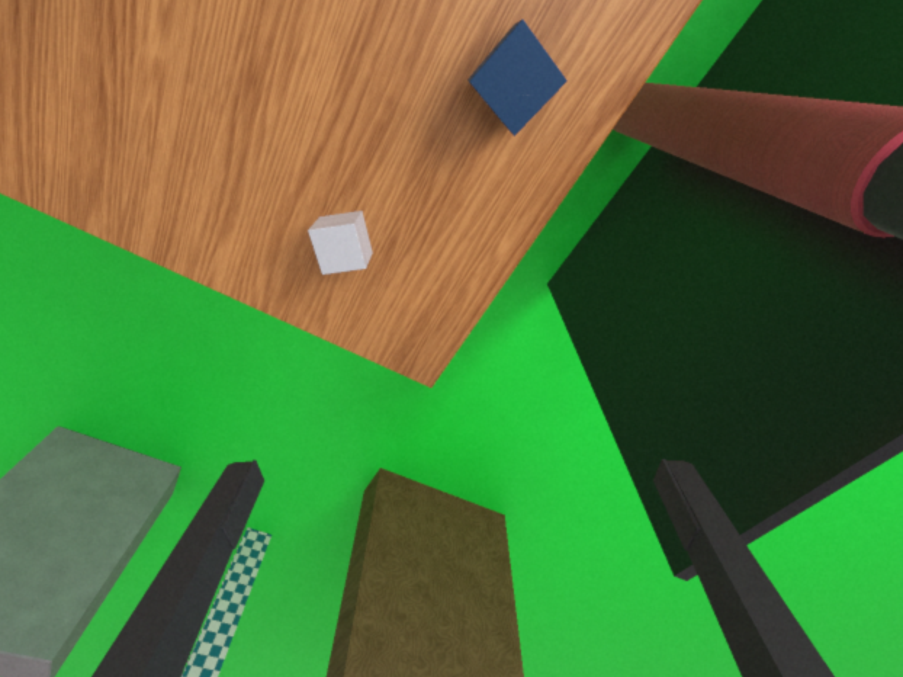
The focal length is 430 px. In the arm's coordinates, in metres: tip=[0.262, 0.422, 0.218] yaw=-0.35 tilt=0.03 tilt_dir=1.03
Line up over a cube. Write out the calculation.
Cube: at (517, 77)
Going straight down, the gripper lands at: (453, 191)
Error right in the image ≈ 0.042 m
Error up in the image ≈ 0.078 m
Image right, in the arm's axes = (cos(yaw), sin(yaw)) = (cos(-0.35), sin(-0.35)) = (0.939, -0.343)
Image up, in the arm's axes = (-sin(yaw), cos(yaw)) = (0.343, 0.939)
Move = error right · image right + error up · image up = 0.042 · (0.939, -0.343) + 0.078 · (0.343, 0.939) = (0.066, 0.059) m
New position = tip + move = (0.262, 0.422) + (0.066, 0.059) = (0.328, 0.481) m
Distance to move = √(0.066² + 0.059²) = 0.089 m
Lined up before the move (within 0.02 m)? 0.089 ≥ 0.02, so no
